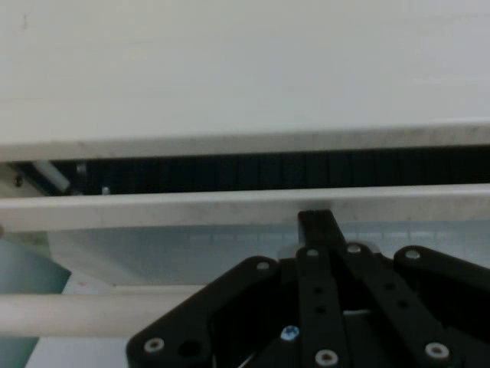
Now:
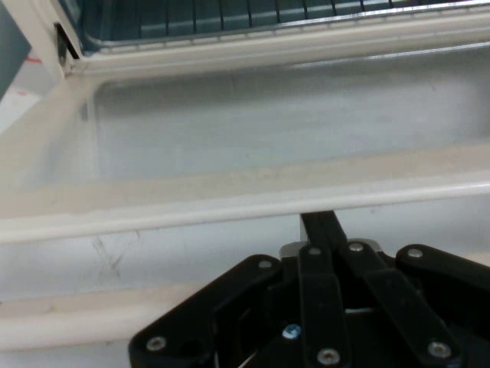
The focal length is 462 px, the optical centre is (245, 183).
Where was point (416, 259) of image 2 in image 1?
on the gripper
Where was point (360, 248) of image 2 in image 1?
on the gripper
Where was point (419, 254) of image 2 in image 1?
on the gripper
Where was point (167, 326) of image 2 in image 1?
on the gripper
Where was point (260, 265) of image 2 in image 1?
on the gripper
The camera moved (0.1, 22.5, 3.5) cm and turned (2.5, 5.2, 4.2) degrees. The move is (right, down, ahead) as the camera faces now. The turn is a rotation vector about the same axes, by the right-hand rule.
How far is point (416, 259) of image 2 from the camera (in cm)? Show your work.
Match in image 1: it moves with the camera, so can't triangulate
Depth by eye: about 14.0 cm
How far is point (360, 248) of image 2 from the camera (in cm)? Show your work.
Match in image 1: it moves with the camera, so can't triangulate
Depth by eye: about 14.5 cm
